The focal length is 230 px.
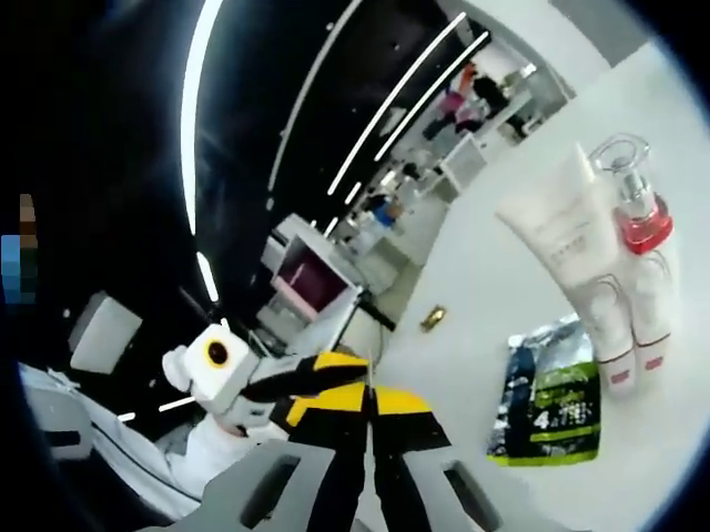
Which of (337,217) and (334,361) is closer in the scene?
(334,361)

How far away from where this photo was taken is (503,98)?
225.3cm

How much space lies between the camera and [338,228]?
14.774 ft

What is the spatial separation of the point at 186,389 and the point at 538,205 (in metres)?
0.300

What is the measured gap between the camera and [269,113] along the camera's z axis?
206.5 cm

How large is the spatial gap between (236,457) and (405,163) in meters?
4.207

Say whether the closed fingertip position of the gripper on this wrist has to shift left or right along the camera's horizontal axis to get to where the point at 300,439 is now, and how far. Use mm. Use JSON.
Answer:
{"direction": "left", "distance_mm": 33}

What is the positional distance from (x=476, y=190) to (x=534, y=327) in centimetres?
76.6

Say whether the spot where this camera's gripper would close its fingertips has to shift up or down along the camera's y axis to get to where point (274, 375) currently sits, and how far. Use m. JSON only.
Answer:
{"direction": "down", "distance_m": 0.036}

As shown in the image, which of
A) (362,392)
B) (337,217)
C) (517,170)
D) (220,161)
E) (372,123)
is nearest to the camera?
(362,392)

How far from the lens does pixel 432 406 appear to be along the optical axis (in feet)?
0.957

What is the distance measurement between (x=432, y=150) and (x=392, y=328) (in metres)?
3.611

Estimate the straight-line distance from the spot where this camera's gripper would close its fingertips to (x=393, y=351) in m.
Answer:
0.417

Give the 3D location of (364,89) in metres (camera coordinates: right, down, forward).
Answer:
(-0.085, -2.937, 2.823)

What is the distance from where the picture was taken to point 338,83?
8.266 feet

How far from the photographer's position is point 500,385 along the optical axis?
0.219 metres

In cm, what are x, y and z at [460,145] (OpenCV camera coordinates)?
(67.2, -96.7, 145.1)

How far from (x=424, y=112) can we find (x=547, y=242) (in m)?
4.095

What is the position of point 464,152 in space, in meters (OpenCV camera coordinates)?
(0.703, -0.927, 1.478)

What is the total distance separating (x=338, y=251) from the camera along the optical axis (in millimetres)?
4017

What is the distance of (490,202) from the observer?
2.035 ft

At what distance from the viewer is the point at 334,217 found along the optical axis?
454.6 centimetres

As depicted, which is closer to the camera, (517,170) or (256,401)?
(256,401)

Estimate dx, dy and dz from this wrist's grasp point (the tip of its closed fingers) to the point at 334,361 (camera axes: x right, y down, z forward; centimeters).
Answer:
(-4.0, 1.4, 5.3)

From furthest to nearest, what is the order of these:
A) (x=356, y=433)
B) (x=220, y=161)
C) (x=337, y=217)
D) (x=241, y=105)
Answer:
1. (x=337, y=217)
2. (x=241, y=105)
3. (x=220, y=161)
4. (x=356, y=433)

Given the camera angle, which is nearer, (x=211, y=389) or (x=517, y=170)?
(x=211, y=389)

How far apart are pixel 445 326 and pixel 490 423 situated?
23.6cm
